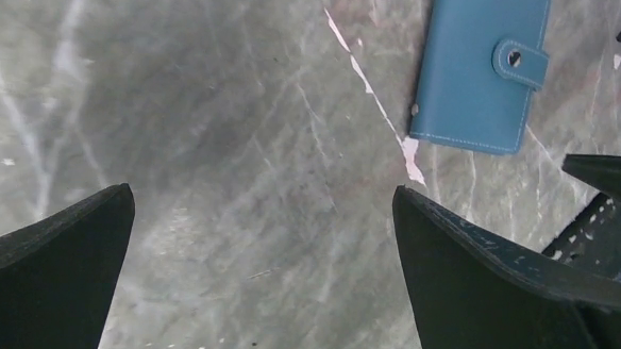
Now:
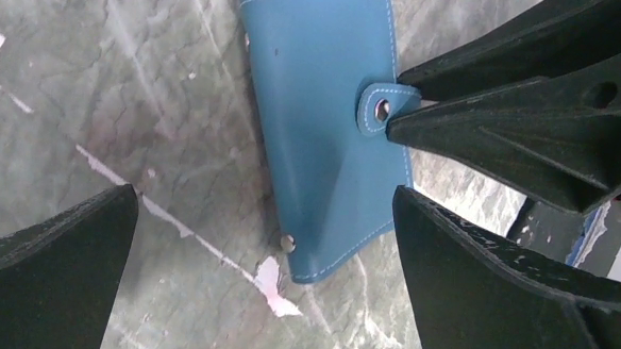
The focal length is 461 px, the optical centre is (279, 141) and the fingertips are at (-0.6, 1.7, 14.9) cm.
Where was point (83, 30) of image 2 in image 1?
out of view
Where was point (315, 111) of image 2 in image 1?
[465, 41]
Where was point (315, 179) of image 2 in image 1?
[450, 90]
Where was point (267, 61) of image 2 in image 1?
out of view
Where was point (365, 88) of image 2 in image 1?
[503, 38]
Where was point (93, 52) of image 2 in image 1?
out of view
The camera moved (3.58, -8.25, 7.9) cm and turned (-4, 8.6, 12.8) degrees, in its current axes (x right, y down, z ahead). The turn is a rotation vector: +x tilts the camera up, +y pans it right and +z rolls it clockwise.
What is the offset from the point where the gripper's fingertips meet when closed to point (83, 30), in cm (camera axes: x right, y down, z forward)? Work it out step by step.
In image 1: out of view, so can't triangulate
Estimated depth ≈ 14.2 cm
Right of the camera = (x - centre x) * depth / focal length = (83 - 279) * 14.2 / 461 = -6.0 cm
Down from the camera = (y - centre y) * depth / focal length = (30 - 141) * 14.2 / 461 = -3.4 cm
Offset = (right, down, depth) - fingertips = (-6.0, -3.4, 14.2) - (-0.6, 1.7, 14.9) = (-5.4, -5.1, -0.7) cm
Would closing now pinch that exact spot? no
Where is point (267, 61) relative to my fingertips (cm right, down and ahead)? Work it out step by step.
In image 1: out of view, so can't triangulate
Estimated depth ≈ 15.9 cm
Right of the camera = (x - centre x) * depth / focal length = (267 - 279) * 15.9 / 461 = -0.4 cm
Down from the camera = (y - centre y) * depth / focal length = (61 - 141) * 15.9 / 461 = -2.8 cm
Offset = (right, down, depth) - fingertips = (-0.4, -2.8, 15.9) - (-0.6, 1.7, 14.9) = (0.2, -4.5, 1.0) cm
Would closing now pinch that exact spot? no
